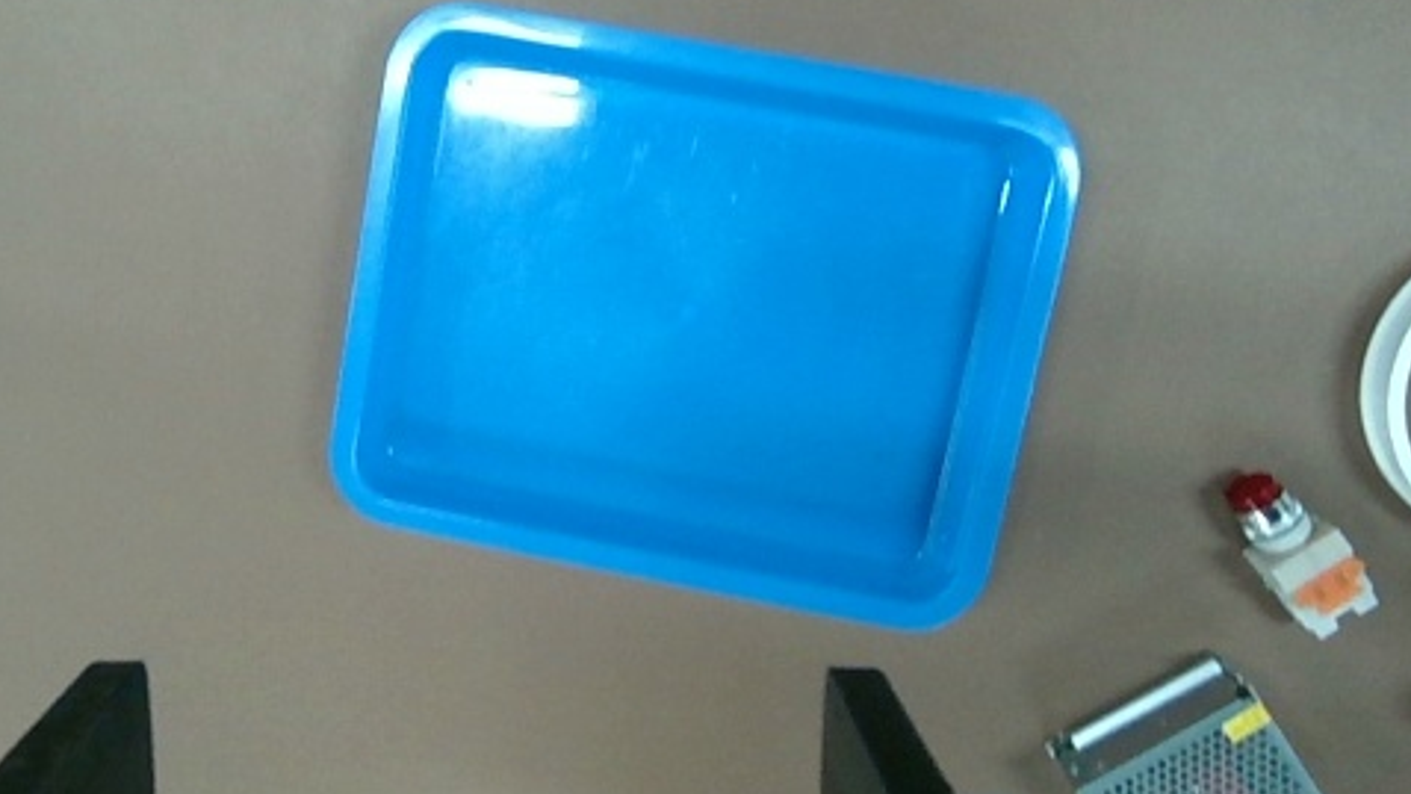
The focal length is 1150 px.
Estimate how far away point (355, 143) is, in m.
0.59
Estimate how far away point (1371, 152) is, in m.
0.55
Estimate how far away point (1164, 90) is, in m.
0.55
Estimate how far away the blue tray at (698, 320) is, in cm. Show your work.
True size ≈ 33.4 cm
Edges: (357, 250), (1036, 378)
Apparent size = √((1036 − 357)² + (378 − 250)²) = 691 px
Distance from the camera = focal length × true size ÷ apparent size = 1150 × 33.4 ÷ 691 = 55.6 cm
